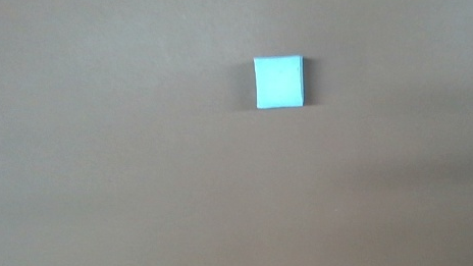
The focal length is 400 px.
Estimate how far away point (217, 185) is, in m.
0.599
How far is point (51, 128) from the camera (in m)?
0.586
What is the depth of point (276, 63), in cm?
48.4
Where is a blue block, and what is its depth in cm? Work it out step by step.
Position in the image: (279, 74)
Edges: (278, 57), (280, 106)
Size in pixels = √((280 − 278)² + (106 − 57)²) = 49 px
Physical size ≈ 5.9 cm
Distance from the camera = focal length × physical size / size in pixels = 400 × 5.9 / 49 = 48.2 cm
